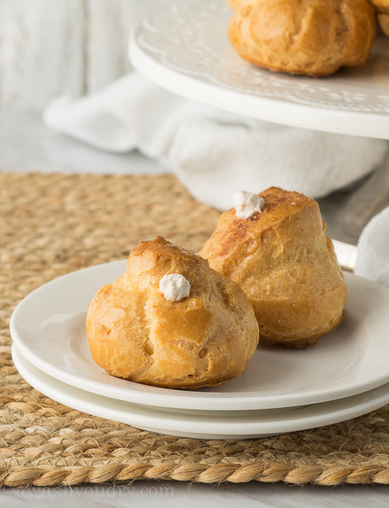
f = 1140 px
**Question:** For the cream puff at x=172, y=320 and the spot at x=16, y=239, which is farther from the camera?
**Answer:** The spot at x=16, y=239

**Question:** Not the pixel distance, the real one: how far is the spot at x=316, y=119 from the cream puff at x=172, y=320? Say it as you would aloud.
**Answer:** One hundred thirteen millimetres

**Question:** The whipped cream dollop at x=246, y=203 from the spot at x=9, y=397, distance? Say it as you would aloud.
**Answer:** One hundred thirty-nine millimetres

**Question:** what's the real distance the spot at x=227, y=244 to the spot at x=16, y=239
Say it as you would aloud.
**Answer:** Two hundred twelve millimetres

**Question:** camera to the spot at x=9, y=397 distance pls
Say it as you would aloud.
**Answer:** Five hundred sixteen millimetres

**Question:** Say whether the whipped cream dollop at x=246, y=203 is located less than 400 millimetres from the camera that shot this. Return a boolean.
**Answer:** False

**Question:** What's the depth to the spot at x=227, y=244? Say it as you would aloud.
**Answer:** Five hundred twenty-two millimetres

